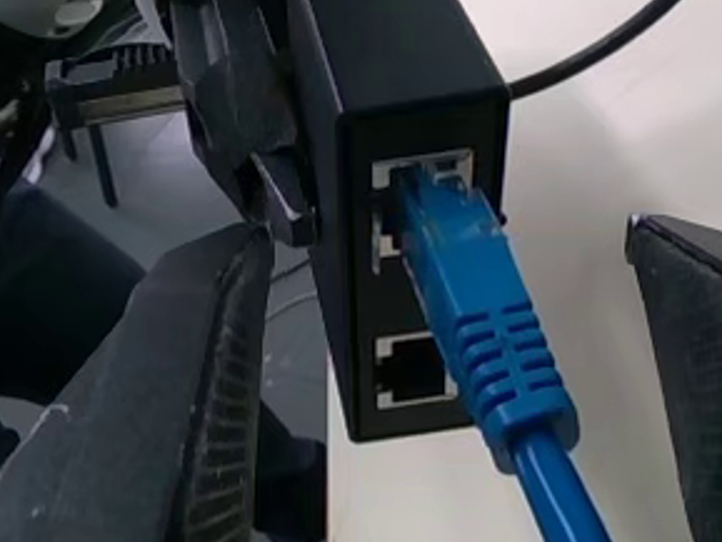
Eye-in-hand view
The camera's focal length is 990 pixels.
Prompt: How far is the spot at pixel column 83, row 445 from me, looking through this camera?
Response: 2.6 in

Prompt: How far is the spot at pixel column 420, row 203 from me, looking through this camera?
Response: 4.7 in

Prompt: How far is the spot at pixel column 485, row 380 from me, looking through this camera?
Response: 3.9 in

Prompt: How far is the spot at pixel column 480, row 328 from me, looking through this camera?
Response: 4.2 in

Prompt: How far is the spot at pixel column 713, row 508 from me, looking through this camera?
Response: 3.2 in

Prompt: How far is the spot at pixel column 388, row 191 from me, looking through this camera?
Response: 4.9 in

